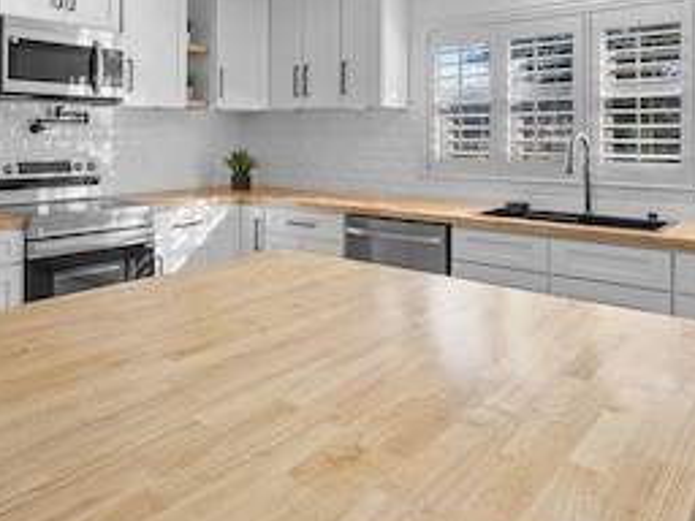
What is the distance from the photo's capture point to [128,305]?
1.49 meters

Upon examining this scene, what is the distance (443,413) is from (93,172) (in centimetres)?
340

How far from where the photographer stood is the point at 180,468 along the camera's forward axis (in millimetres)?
830

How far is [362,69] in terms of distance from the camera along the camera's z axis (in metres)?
3.93

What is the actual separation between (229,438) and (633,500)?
479mm

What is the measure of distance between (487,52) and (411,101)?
555mm

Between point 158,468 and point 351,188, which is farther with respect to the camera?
point 351,188

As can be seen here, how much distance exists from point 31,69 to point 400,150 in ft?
7.55

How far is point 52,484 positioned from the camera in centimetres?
77

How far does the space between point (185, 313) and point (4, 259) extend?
192 cm

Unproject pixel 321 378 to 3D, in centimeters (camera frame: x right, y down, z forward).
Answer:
(-5, 18, 113)

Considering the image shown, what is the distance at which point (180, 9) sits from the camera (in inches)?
154

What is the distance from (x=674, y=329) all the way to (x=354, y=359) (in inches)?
28.7

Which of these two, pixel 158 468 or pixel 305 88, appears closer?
pixel 158 468

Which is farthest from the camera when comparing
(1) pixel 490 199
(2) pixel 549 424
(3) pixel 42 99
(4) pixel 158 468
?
(1) pixel 490 199

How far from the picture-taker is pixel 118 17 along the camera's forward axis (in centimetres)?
353

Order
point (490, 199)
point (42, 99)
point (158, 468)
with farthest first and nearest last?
point (490, 199), point (42, 99), point (158, 468)

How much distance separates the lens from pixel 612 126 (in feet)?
11.5

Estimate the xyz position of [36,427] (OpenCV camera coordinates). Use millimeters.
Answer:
(-431, 222, 892)

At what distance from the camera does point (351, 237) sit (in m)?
3.68

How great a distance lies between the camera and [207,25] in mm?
4172

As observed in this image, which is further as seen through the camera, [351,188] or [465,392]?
[351,188]

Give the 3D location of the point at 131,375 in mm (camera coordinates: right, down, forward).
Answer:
(-366, 183, 1090)
